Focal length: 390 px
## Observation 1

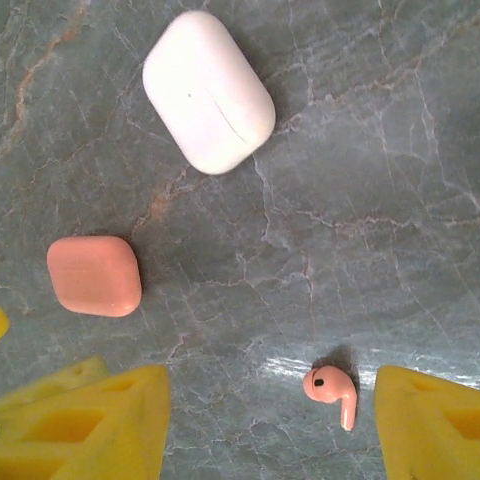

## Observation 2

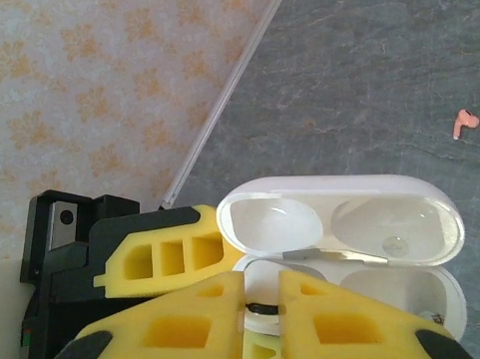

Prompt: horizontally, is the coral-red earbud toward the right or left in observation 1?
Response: Right.

